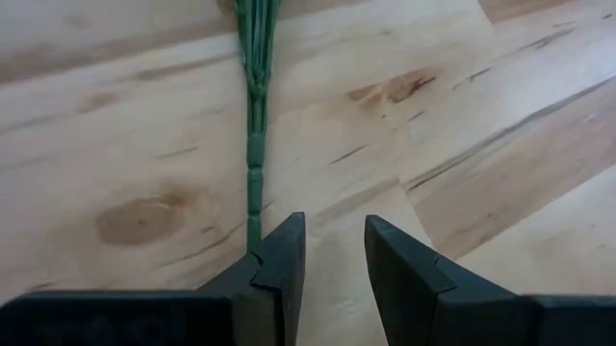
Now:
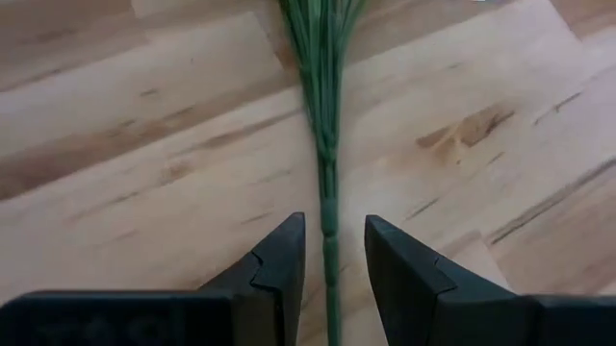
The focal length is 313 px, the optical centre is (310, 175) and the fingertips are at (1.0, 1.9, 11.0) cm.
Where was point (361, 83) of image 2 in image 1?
[295, 36]
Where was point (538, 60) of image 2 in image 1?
[457, 35]
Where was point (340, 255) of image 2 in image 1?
[266, 190]
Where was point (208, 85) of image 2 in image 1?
[142, 20]
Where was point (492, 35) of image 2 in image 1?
[419, 9]
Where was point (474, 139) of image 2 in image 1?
[399, 97]
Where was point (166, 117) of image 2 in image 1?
[93, 46]
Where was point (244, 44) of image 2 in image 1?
out of view
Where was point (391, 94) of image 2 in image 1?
[324, 50]
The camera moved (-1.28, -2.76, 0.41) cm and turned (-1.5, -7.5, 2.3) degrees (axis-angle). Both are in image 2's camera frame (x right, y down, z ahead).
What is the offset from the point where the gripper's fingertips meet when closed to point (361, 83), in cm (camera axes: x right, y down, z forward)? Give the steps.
Match in image 1: (295, 36)
Lens distortion: small
Corrected for the turn = (295, 36) rotated by (1.5, 7.5, -2.3) degrees = (330, 26)
Shift in y = 26 - 83 = -57 px
Pixels from centre = 26 - 175 = -149 px
Depth = (focal length * move down - pixels from centre * move ahead) / shift = (313 * (-2.76) - (-149) * 0.41) / (-57) = (-863.88 - (-61.09)) / (-57) = -802.79 / (-57) = 14.1 cm
Right of the camera = (x - centre x) * depth / focal length = (361 - 310) * 14.1 / 313 = 2.3 cm
Down from the camera = (y - centre y) * depth / focal length = (83 - 175) * 14.1 / 313 = -4.1 cm
Offset = (right, down, depth) - fingertips = (2.3, -4.1, 14.1) - (1.0, 1.9, 11.0) = (1.3, -6.0, 3.1) cm
Between the fingers? no
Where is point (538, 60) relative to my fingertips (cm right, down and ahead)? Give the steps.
Match in image 1: (457, 35)
Lens distortion: small
Corrected for the turn = (457, 35) rotated by (1.5, 7.5, -2.3) degrees = (506, 7)
Shift in y = 7 - 60 = -53 px
Pixels from centre = 7 - 175 = -168 px
Depth = (focal length * move down - pixels from centre * move ahead) / shift = (313 * (-2.76) - (-168) * 0.41) / (-53) = (-863.88 - (-68.88)) / (-53) = -795 / (-53) = 15.0 cm
Right of the camera ~ 11.1 cm
Down from the camera ~ -5.6 cm
Offset = (right, down, depth) - fingertips = (11.1, -5.6, 15.0) - (1.0, 1.9, 11.0) = (10.1, -7.5, 4.0) cm
Between the fingers? no
